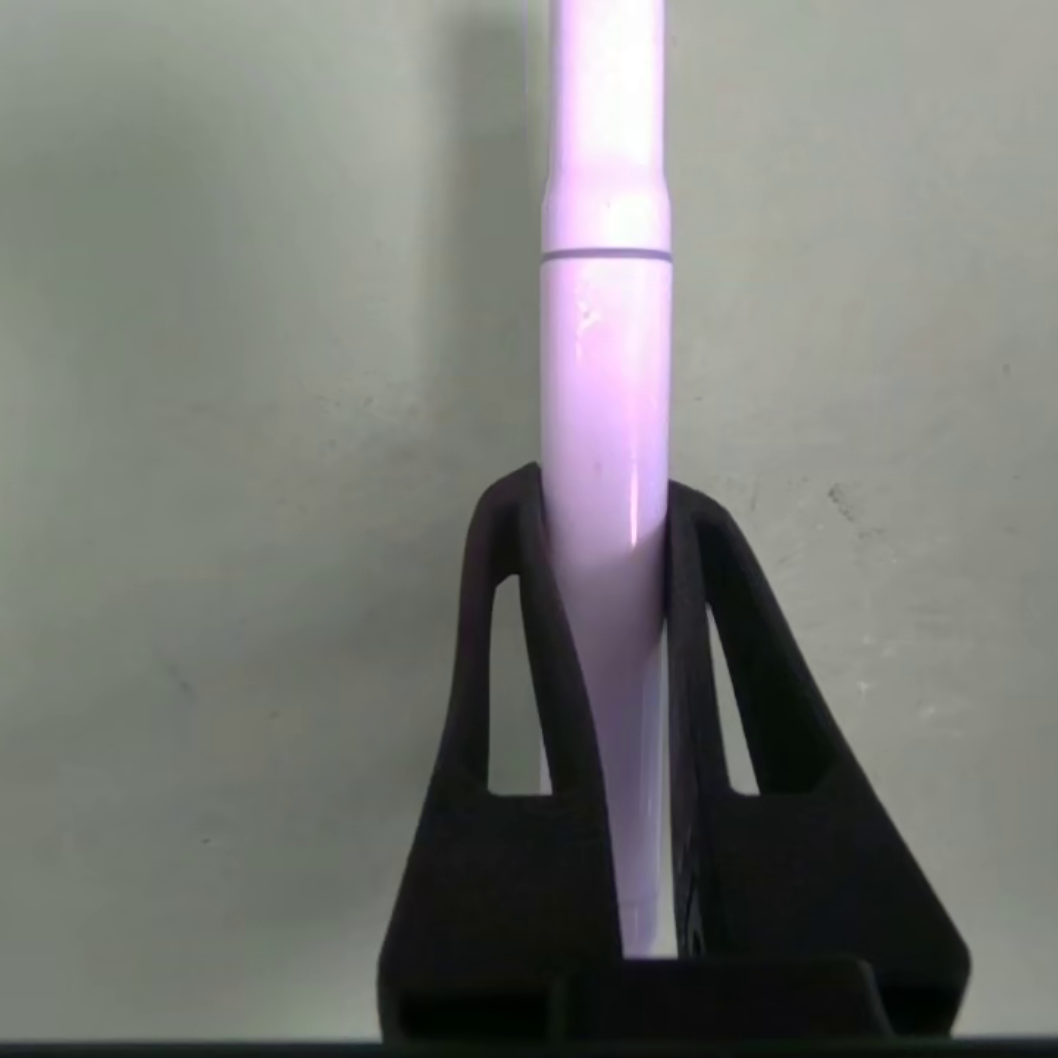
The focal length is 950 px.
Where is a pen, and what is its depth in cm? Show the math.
Position in the image: (606, 369)
Endpoints: (544, 477), (667, 477)
Span in pixels = 667 − 544 = 123 px
Physical span ≈ 1.9 cm
Distance from the camera = focal length × physical span ÷ span in pixels = 950 × 1.9 ÷ 123 = 14.7 cm
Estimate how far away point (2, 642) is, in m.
0.155
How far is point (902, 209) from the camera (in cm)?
14.8
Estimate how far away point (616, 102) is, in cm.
13.4
